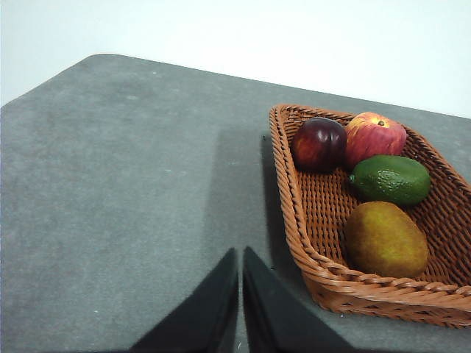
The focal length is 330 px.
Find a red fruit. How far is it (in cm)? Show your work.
Position in the image: (319, 141)
Edge pixels: (316, 170), (320, 118)
Size in the image = sqrt((320 - 316)^2 + (170 - 118)^2) = 52 px
Real size ≈ 6.1 cm
Depth = focal length * real size / size in the image = 330 * 6.1 / 52 = 38.7 cm
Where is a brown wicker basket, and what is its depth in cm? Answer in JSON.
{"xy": [318, 201], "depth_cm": 35.7}
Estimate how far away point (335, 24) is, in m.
0.66
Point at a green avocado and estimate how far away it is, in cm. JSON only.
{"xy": [396, 179], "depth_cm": 33.8}
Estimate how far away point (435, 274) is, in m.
0.30
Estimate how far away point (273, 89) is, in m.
0.68
